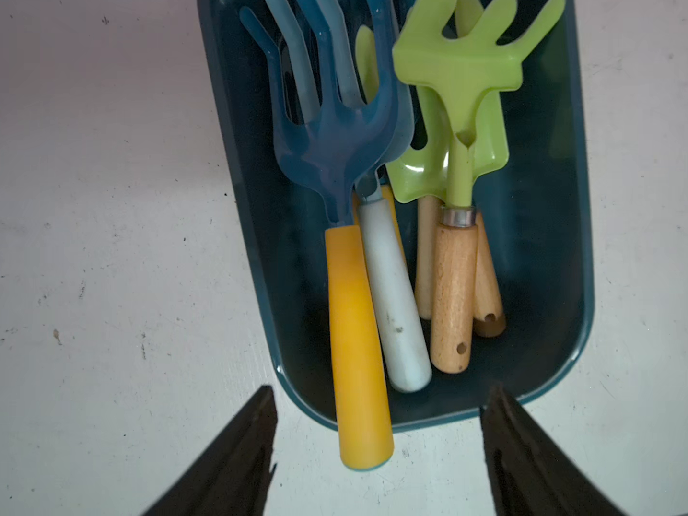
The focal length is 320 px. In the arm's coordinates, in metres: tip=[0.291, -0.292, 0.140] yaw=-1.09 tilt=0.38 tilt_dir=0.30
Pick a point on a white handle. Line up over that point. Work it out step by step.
White handle: at (395, 299)
Going straight down, the gripper lands at: (369, 328)
Offset right in the image ≈ 0.014 m
Offset up in the image ≈ 0.006 m
Image right, in the arm's axes = (cos(yaw), sin(yaw)) = (cos(-1.09), sin(-1.09)) = (0.462, -0.887)
Image up, in the arm's axes = (-sin(yaw), cos(yaw)) = (0.887, 0.462)
Move = offset right × image right + offset up × image up = 0.014 × (0.462, -0.887) + 0.006 × (0.887, 0.462) = (0.012, -0.010) m
Goal = tip + move = (0.291, -0.292) + (0.012, -0.010) = (0.303, -0.302) m
Distance to move = √(0.012² + (-0.010)²) = 0.016 m
Lined up to begin with (within 0.02 m)? 0.016 < 0.02, so yes
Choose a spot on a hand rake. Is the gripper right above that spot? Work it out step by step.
Hand rake: at (330, 150)
Going straight down, the gripper lands at: (369, 328)
Offset right in the image ≈ -0.018 m
Offset up in the image ≈ 0.078 m
Image right, in the arm's axes = (cos(yaw), sin(yaw)) = (cos(-1.09), sin(-1.09)) = (0.462, -0.887)
Image up, in the arm's axes = (-sin(yaw), cos(yaw)) = (0.887, 0.462)
Move = offset right × image right + offset up × image up = -0.018 × (0.462, -0.887) + 0.078 × (0.887, 0.462) = (0.061, 0.052) m
Goal = tip + move = (0.291, -0.292) + (0.061, 0.052) = (0.352, -0.240) m
Distance to move = √(0.061² + 0.052²) = 0.080 m
Lined up (within 0.02 m)? 0.080 ≥ 0.02, so no
